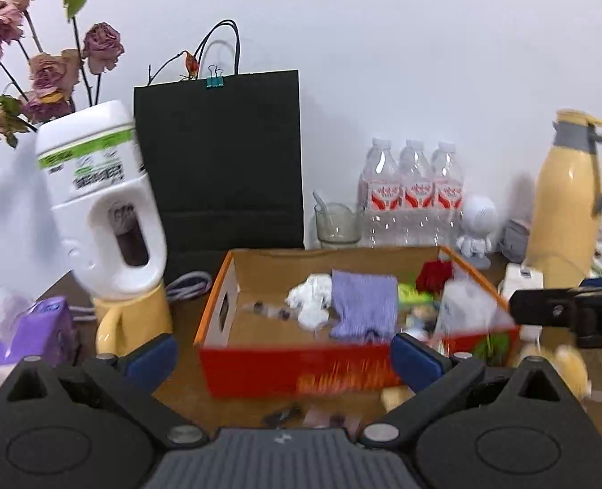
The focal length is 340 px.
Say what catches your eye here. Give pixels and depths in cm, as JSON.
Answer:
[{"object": "white container", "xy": [102, 195], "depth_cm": 28.8}]

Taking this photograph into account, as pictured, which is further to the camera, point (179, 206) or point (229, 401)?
point (179, 206)

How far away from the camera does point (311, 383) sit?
28.9 centimetres

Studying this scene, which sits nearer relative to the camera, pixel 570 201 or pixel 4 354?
pixel 4 354

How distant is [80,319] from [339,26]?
2.040ft

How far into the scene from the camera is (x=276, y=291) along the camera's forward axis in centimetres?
49.0

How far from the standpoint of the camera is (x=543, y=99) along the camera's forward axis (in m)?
0.529

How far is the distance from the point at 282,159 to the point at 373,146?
0.177 m

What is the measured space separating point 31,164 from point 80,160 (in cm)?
44.2

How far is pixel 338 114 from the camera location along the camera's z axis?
1.778 feet

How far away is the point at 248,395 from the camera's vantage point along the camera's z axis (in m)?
0.294

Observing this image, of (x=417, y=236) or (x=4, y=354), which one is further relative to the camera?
(x=417, y=236)

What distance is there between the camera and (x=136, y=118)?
0.428 m

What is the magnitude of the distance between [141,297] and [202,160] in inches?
8.53

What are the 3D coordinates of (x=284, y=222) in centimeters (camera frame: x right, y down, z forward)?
(-2.4, -3.2, 48.4)

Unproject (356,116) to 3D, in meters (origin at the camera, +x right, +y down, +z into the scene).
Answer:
(0.098, -0.220, 0.545)

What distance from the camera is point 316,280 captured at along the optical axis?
469 mm

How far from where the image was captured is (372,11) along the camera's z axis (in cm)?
47.2
